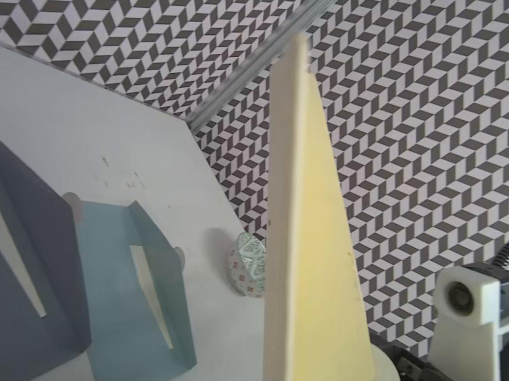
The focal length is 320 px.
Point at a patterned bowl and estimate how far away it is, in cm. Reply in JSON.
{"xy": [246, 280], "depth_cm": 53.2}
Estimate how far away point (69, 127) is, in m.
0.468
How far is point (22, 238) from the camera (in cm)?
31.7
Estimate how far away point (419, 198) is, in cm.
65.7
